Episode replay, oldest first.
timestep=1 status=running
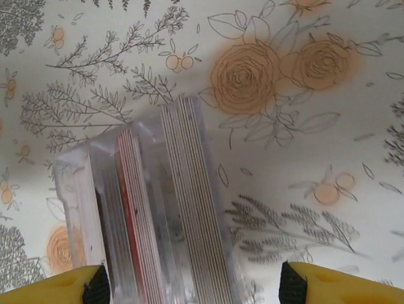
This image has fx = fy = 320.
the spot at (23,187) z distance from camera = 9.7 inches.
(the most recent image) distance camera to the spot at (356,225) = 6.2 inches.
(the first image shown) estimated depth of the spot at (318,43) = 6.7 inches.
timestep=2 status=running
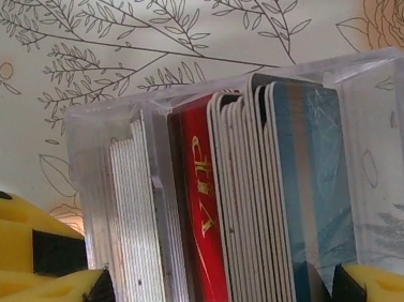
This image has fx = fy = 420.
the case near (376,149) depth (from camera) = 5.5 inches.
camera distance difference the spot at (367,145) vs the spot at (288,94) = 2.0 inches.
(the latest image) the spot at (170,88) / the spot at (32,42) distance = 3.0 inches.
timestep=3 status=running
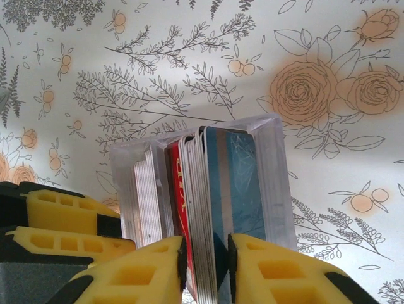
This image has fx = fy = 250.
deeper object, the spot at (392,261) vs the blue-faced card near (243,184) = The spot at (392,261).
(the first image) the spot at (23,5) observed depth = 10.2 inches.
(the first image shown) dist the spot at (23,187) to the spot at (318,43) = 9.2 inches.
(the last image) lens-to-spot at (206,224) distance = 3.6 inches.
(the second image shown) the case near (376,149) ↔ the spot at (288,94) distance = 2.6 inches.
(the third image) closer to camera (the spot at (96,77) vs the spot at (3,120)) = The spot at (96,77).
